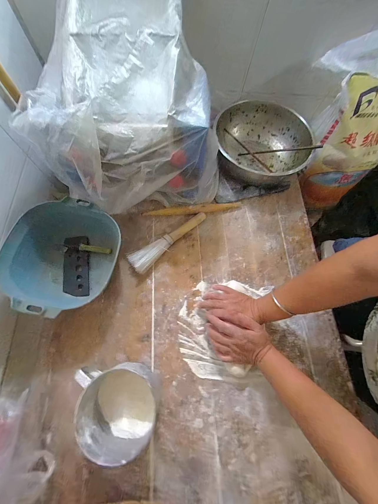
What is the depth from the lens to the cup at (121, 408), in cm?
40.1
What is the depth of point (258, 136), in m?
0.586
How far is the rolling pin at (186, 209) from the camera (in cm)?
59.5
